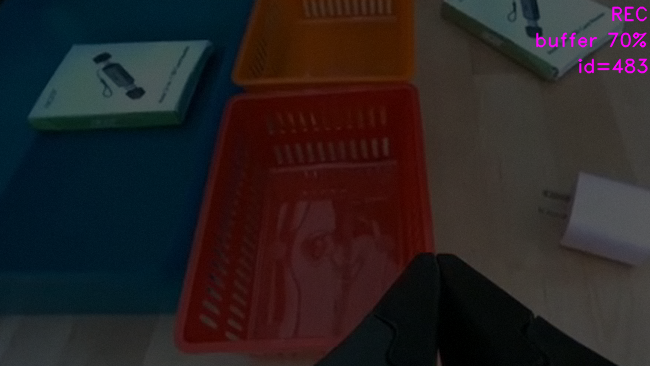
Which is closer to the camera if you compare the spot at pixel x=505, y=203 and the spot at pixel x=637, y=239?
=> spot at pixel x=637, y=239
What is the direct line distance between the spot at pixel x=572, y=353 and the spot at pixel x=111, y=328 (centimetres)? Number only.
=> 26.7
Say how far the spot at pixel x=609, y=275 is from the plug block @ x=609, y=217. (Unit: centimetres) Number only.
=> 3.3
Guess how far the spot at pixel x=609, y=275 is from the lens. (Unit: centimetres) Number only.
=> 24.1
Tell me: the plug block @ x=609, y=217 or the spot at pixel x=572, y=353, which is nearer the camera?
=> spot at pixel x=572, y=353
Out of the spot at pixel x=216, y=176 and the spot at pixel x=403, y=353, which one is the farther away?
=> spot at pixel x=216, y=176
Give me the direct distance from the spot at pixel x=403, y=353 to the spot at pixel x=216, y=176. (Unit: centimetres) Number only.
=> 20.7
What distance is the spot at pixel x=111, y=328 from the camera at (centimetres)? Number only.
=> 27.2
